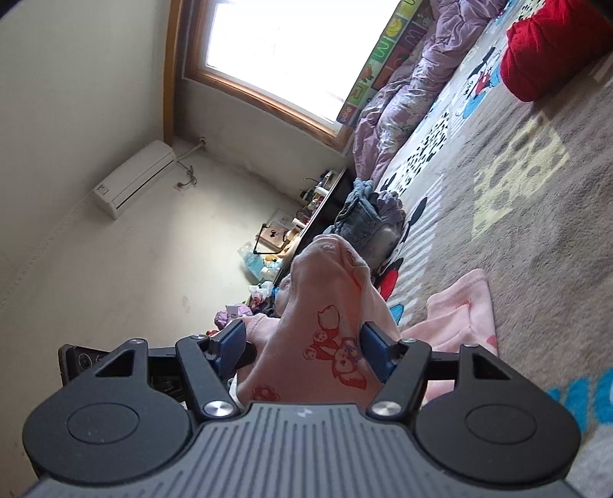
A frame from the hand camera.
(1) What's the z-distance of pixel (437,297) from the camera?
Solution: 0.24 metres
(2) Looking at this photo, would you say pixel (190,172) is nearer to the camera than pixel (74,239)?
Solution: Nope
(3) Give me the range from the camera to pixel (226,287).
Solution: 2.04 metres
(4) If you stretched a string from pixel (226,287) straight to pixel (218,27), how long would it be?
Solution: 2.06 metres
